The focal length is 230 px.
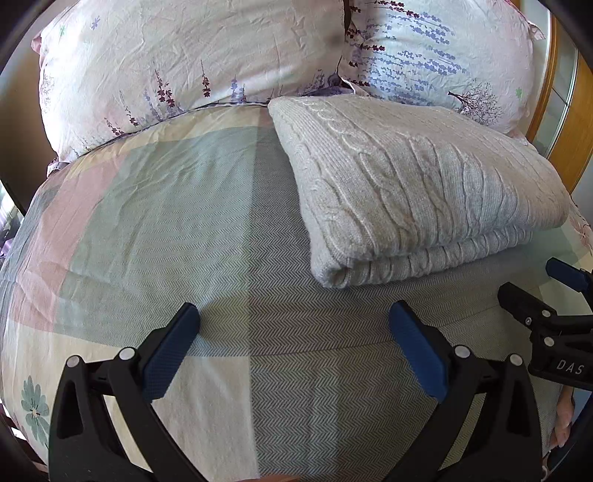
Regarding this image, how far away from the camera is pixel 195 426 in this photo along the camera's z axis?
0.228ft

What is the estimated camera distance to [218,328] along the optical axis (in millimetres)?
99

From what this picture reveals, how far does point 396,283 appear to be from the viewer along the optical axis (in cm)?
11.4

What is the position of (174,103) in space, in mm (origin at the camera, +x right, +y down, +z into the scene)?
(-158, -185, 231)

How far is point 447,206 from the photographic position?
3.61 inches

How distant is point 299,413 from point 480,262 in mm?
147

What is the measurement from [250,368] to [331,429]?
45 mm

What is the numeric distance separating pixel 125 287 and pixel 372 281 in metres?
0.137

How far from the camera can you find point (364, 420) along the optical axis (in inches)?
2.89

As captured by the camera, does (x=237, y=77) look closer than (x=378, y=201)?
No

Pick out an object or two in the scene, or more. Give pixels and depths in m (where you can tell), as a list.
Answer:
- bed [185, 222]: 0.138 m
- pillows [192, 55]

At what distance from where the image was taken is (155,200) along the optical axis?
153 mm

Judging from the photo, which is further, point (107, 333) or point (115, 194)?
point (115, 194)

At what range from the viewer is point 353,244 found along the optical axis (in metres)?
0.087

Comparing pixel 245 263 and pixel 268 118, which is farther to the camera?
pixel 268 118

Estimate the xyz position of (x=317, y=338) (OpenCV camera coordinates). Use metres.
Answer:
(0.010, 0.043, 0.097)

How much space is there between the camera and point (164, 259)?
0.120 m

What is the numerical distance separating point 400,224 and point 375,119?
2.67 inches
